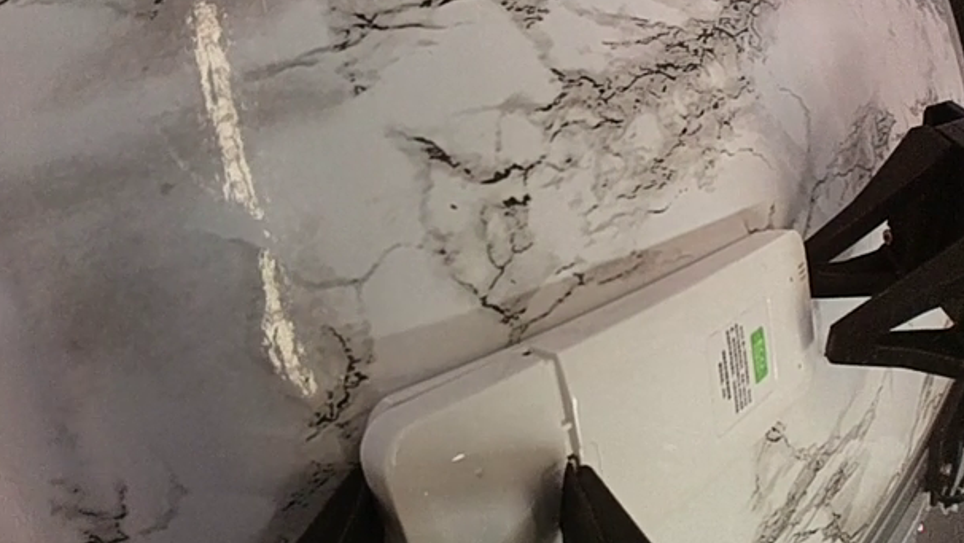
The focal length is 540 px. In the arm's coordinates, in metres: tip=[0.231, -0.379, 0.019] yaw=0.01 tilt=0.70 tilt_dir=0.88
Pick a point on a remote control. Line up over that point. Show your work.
Remote control: at (664, 410)
Going straight down, the gripper lands at: (472, 492)
Gap right in the picture ≈ 0.045 m
Gap up in the picture ≈ 0.011 m
Picture right, in the arm's axes = (cos(yaw), sin(yaw)) = (cos(0.01), sin(0.01)) = (1.000, 0.010)
Picture up, in the arm's axes = (-sin(yaw), cos(yaw)) = (-0.010, 1.000)
Move = gap right * picture right + gap up * picture up = 0.045 * (1.000, 0.010) + 0.011 * (-0.010, 1.000) = (0.045, 0.011) m
New position = tip + move = (0.231, -0.379) + (0.045, 0.011) = (0.276, -0.368) m
Length of the move = sqrt(0.045^2 + 0.011^2) = 0.046 m
Lined up to begin with (within 0.02 m)? 0.046 >= 0.02, so no
